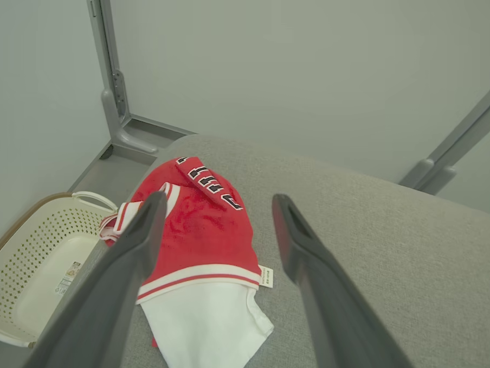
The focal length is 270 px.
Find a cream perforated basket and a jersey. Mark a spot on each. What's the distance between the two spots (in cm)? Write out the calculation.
Cream perforated basket: pixel (27, 271), depth ≈ 60.9 cm
Jersey: pixel (201, 260), depth ≈ 28.1 cm
Difference in the image plane ≈ 43.8 cm
Depth difference = 60.9 − 28.1 = 32.8 cm
Distance = √(difference in the image plane² + depth difference²) = √(43.8² + 32.8²) = 54.7 cm
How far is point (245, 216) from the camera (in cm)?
30.7
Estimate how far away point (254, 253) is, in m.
0.32
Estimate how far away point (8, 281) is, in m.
0.56
